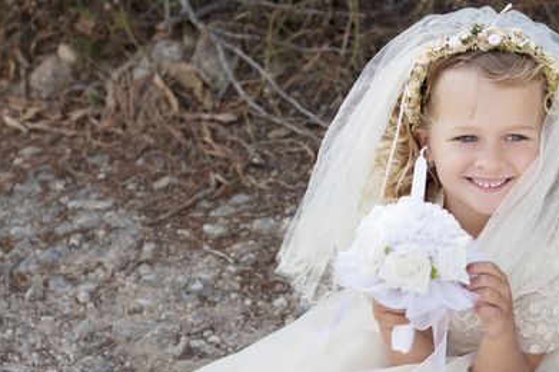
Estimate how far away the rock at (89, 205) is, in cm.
471.5
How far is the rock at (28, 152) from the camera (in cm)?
503.9
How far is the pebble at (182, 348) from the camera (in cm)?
394.9
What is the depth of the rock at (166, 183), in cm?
480.5
